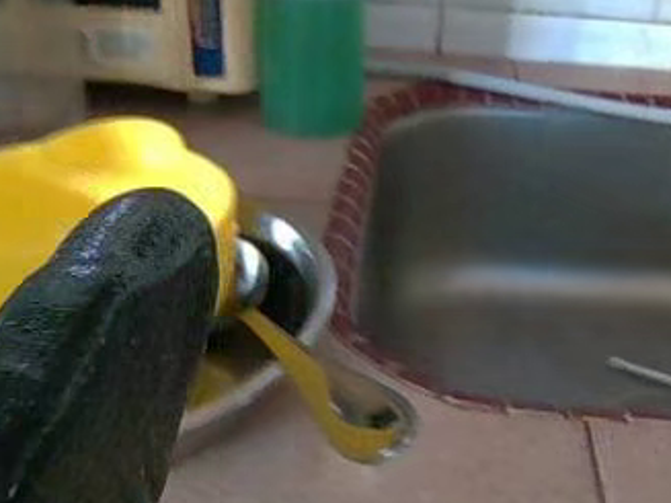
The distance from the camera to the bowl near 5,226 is 287 mm.
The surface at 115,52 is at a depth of 468 mm.
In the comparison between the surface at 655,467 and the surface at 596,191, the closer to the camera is the surface at 655,467.
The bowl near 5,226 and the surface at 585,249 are 426 mm apart.
